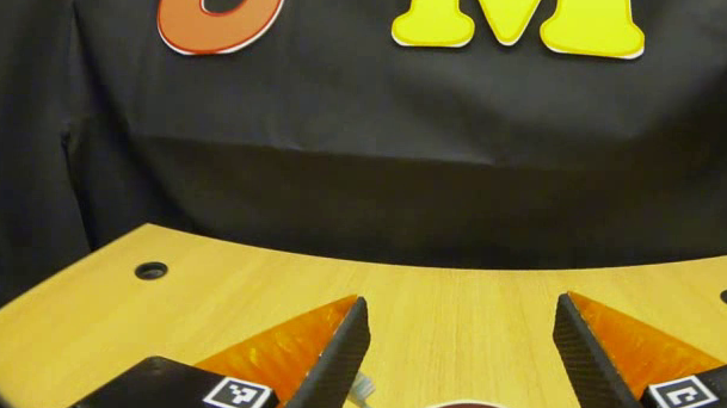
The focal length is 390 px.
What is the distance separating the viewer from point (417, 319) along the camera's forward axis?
41.0cm

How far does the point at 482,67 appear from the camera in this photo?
0.418 metres

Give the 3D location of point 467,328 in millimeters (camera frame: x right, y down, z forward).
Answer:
(104, 157, 386)

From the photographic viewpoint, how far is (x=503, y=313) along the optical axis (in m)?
0.402

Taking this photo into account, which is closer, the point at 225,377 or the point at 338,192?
the point at 225,377

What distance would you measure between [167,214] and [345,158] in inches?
15.34

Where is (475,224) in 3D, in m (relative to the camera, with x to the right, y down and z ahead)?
(0.149, 0.034, 0.497)

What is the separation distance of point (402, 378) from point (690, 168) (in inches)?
19.29

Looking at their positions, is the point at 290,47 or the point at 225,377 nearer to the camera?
the point at 225,377

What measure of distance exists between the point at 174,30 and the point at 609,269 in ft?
2.619

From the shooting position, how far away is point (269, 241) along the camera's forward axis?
0.591 metres

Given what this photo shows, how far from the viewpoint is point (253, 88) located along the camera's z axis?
1.670 ft

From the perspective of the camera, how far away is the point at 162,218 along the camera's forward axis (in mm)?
659

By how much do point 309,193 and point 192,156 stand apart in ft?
0.704

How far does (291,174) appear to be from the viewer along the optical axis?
53.0 cm

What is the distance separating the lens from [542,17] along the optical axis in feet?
1.232
